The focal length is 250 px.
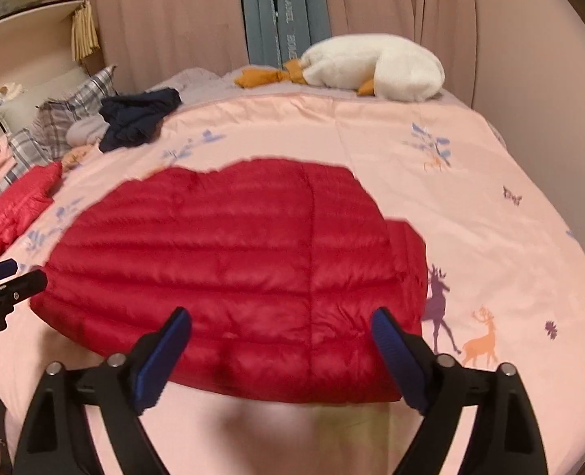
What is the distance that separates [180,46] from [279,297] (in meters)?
1.62

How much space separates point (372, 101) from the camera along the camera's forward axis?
61.2 centimetres

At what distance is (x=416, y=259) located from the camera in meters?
0.20

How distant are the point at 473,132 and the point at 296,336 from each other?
28.56 inches

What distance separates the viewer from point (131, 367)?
61 mm

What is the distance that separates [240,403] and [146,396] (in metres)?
0.14

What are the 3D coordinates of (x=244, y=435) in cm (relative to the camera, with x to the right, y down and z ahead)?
(-3.4, 15.0, 14.4)

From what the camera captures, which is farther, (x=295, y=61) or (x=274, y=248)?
(x=295, y=61)

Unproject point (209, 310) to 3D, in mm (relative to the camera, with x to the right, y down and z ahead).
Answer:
(-57, 51, 163)

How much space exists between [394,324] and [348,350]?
0.06 metres

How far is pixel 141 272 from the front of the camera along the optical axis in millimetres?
183

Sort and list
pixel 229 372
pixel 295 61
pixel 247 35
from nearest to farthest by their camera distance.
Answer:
pixel 229 372 → pixel 295 61 → pixel 247 35

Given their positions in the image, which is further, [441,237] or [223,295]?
[441,237]

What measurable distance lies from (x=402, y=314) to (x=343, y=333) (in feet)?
0.15

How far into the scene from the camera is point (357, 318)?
159 millimetres

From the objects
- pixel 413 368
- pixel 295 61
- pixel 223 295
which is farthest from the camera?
pixel 295 61

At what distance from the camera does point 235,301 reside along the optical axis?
16.6cm

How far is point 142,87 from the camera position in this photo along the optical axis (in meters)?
1.22

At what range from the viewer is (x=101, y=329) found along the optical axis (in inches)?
6.24

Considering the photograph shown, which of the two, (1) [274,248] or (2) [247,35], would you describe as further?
(2) [247,35]

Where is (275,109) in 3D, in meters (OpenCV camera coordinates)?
(-0.045, -0.355, 0.631)

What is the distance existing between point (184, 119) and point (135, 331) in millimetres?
710

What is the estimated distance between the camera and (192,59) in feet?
3.73
